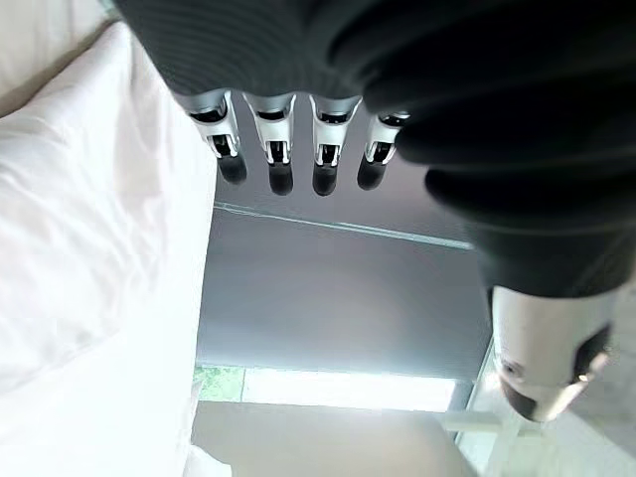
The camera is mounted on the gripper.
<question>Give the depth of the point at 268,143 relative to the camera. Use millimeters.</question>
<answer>Approx. 166 mm</answer>
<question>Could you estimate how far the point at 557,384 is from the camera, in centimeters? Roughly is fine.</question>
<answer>Approx. 10 cm</answer>
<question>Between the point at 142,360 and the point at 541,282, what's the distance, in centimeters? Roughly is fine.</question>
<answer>Approx. 77 cm</answer>
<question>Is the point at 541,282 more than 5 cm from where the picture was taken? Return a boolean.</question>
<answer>True</answer>
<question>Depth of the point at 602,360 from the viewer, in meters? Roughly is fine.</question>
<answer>Approx. 0.10 m</answer>
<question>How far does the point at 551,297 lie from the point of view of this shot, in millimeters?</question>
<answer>Approx. 74 mm</answer>
